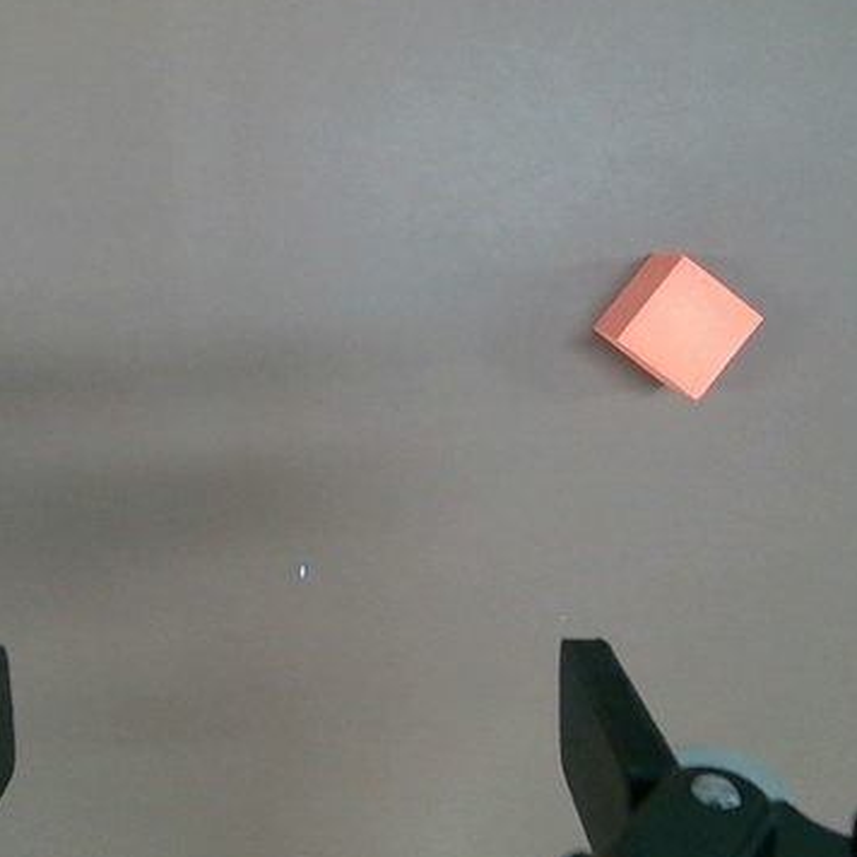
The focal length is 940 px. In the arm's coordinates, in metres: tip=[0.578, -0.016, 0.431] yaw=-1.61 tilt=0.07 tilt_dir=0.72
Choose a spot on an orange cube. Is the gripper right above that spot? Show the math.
Orange cube: at (675, 316)
Spot straight below the gripper: (356, 366)
Offset right in the picture: about 0.184 m
Offset up in the picture: about 0.033 m
Picture right, in the arm's axes = (cos(yaw), sin(yaw)) = (cos(-1.61), sin(-1.61)) = (-0.039, -0.999)
Picture up, in the arm's axes = (-sin(yaw), cos(yaw)) = (0.999, -0.039)
Move = offset right * picture right + offset up * picture up = 0.184 * (-0.039, -0.999) + 0.033 * (0.999, -0.039) = (0.026, -0.185) m
Target = tip + move = (0.578, -0.016) + (0.026, -0.185) = (0.604, -0.201) m
Distance to move = sqrt(0.026^2 + (-0.185)^2) = 0.187 m
Lined up (within 0.02 m)? 0.187 >= 0.02, so no
